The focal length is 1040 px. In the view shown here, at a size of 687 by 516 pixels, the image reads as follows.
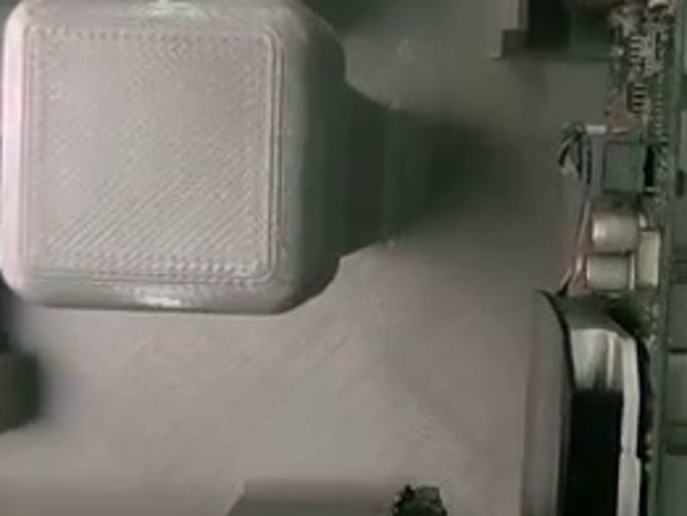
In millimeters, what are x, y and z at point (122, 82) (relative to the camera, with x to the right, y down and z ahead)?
(-19, -15, 95)

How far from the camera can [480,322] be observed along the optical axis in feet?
0.764

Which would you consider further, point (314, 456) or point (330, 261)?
point (314, 456)

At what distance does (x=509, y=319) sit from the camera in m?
0.232

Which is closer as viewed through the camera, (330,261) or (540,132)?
(330,261)

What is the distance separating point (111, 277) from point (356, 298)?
0.142 m

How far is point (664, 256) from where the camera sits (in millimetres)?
151

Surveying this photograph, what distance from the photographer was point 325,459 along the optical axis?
0.241 meters

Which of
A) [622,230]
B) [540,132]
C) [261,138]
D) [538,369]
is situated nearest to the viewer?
[261,138]

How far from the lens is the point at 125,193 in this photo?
9.6 cm

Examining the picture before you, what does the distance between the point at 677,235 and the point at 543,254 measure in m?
0.032

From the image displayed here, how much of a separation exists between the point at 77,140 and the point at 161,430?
15.8cm

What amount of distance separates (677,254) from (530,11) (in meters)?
0.071

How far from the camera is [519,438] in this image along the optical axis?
0.233 meters

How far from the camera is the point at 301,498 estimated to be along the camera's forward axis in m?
0.242

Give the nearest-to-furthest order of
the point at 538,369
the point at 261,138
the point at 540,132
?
1. the point at 261,138
2. the point at 538,369
3. the point at 540,132

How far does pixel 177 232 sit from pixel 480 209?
14.3 cm

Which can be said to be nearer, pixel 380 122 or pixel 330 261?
pixel 330 261

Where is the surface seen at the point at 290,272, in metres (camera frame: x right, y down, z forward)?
(-0.004, 0.001, 0.095)

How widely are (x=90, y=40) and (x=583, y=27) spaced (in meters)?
0.142

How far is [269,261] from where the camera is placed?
0.094m

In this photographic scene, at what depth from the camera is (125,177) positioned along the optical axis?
9.6 cm

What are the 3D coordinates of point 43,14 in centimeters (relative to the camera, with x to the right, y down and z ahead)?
(-2.6, -2.2, 9.7)
